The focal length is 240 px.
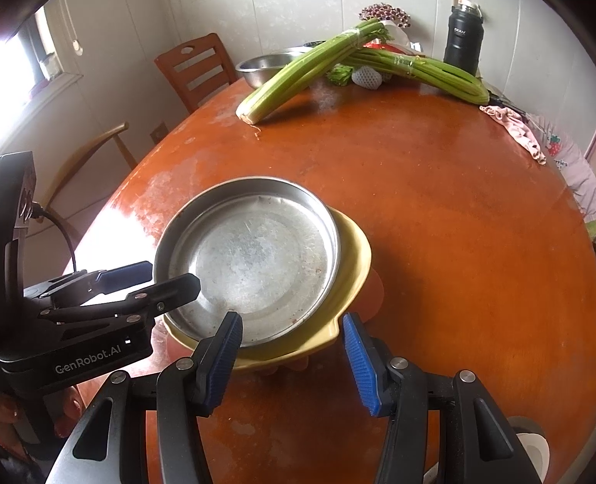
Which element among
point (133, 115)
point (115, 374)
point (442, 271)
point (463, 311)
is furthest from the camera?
point (133, 115)

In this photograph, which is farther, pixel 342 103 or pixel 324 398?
pixel 342 103

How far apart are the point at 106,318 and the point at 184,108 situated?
4.522ft

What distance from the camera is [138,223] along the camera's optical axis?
25.1cm

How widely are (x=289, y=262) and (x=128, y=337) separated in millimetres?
116

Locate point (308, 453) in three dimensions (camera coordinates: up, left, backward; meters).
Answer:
(-0.144, -0.008, -0.115)

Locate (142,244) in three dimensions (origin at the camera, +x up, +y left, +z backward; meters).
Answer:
(-0.001, 0.177, -0.230)

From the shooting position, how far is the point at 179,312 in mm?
148

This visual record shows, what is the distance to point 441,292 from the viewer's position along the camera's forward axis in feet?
0.562

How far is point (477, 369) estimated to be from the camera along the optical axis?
0.130m

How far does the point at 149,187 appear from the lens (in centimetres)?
28.9

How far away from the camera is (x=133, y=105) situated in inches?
30.35

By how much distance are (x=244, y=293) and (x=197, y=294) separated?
3.3 cm

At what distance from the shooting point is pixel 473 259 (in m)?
0.184

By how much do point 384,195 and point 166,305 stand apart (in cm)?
22.0

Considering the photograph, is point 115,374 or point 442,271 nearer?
point 115,374

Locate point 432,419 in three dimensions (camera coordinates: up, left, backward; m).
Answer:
(-0.127, -0.100, -0.116)

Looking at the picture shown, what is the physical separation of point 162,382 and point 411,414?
0.078m

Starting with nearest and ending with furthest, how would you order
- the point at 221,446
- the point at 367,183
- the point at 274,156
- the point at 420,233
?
the point at 221,446, the point at 420,233, the point at 367,183, the point at 274,156

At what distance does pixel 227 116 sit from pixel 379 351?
1.413 ft

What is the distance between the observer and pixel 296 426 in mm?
128

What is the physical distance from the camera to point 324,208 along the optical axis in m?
0.167

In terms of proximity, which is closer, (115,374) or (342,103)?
(115,374)
